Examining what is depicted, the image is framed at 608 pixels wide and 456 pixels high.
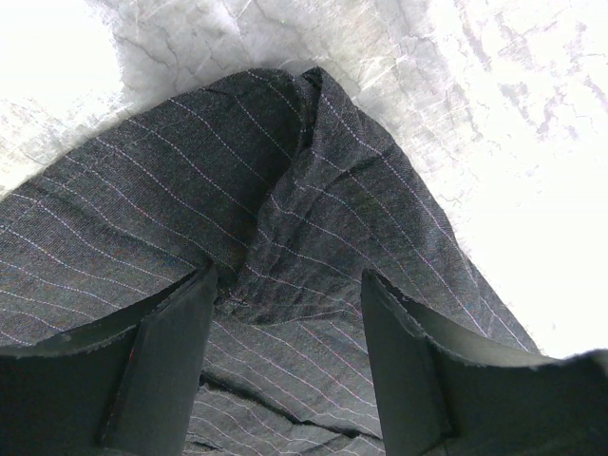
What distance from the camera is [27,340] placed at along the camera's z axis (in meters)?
0.149

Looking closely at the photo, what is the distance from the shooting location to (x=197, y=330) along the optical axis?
0.125 m

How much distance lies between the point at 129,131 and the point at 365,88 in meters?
0.075

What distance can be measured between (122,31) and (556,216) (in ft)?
0.608

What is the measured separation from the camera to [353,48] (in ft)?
0.365

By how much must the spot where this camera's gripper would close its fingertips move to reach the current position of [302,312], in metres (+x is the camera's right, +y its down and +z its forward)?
(0.006, 0.017, 0.010)

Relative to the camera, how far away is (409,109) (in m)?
0.126

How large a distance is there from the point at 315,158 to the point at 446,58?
5.3 cm

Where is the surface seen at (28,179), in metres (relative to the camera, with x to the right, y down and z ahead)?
(-0.087, -0.016, 0.117)

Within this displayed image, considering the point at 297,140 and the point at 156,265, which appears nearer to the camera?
the point at 297,140

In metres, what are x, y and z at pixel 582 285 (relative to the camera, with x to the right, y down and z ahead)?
(0.157, 0.031, 0.206)

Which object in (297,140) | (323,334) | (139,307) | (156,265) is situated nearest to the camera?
(139,307)

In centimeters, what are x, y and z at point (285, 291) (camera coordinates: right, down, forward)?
(-0.7, 2.4, 15.0)

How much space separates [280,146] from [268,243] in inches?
1.40

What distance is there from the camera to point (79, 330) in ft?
0.274

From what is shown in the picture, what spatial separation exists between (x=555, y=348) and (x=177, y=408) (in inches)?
9.70

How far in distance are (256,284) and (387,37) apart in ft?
0.317

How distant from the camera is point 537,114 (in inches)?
5.35

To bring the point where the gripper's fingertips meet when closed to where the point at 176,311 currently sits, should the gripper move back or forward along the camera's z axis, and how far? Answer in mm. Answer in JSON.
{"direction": "back", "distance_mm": 45}

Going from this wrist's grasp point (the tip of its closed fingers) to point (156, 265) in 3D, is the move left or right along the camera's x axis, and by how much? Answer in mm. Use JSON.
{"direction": "left", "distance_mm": 50}

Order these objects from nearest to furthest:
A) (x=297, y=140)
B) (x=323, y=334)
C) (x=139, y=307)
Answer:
(x=139, y=307) < (x=297, y=140) < (x=323, y=334)

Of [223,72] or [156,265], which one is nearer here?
[223,72]

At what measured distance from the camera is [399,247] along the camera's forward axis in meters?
0.146

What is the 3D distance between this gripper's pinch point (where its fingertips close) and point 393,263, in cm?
4.3

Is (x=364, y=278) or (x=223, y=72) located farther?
(x=364, y=278)

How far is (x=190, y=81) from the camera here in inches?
4.27

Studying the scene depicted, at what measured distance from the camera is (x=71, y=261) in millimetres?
132
